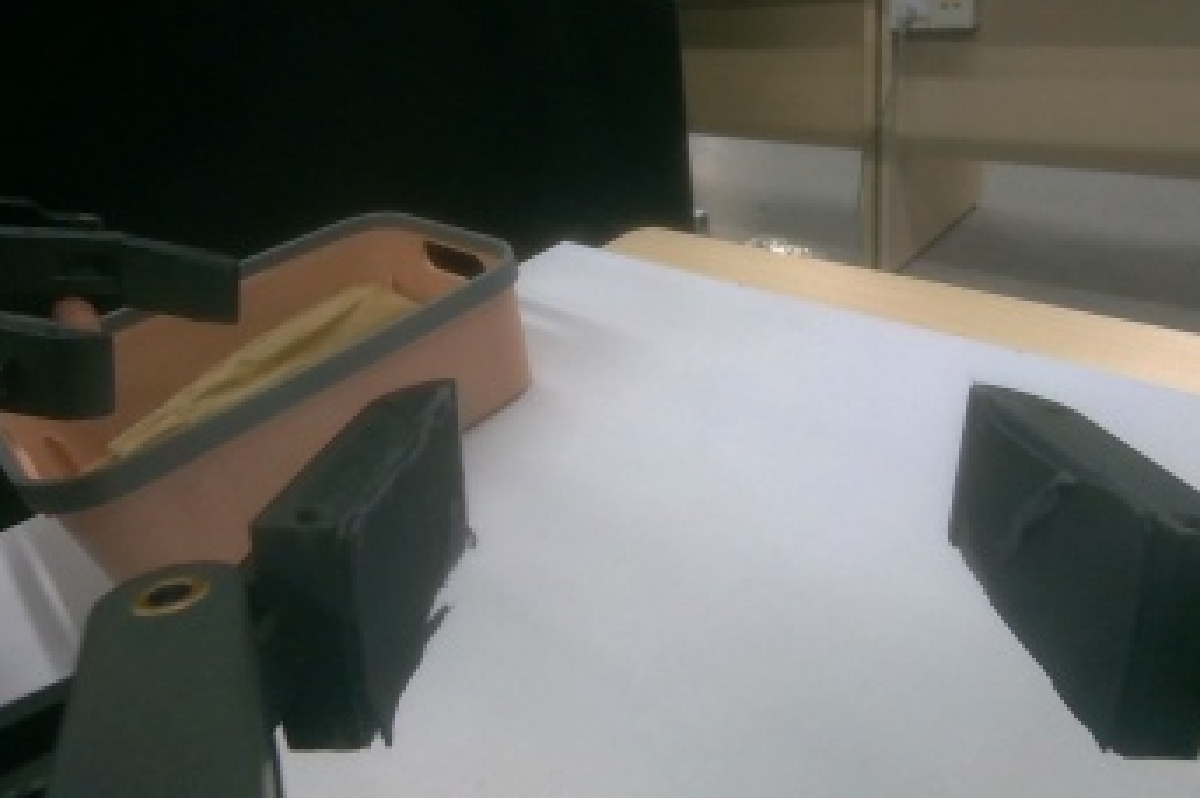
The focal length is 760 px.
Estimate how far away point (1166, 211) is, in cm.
204.5
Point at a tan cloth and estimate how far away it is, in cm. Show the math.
Position in the image: (327, 327)
Edges: (112, 442), (393, 293)
Size in the image = sqrt((393 - 112)^2 + (442 - 293)^2) = 318 px
Physical size: about 19.8 cm
Depth = focal length * physical size / size in the image = 760 * 19.8 / 318 = 47.3 cm
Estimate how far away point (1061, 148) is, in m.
1.545
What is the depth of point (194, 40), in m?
0.938
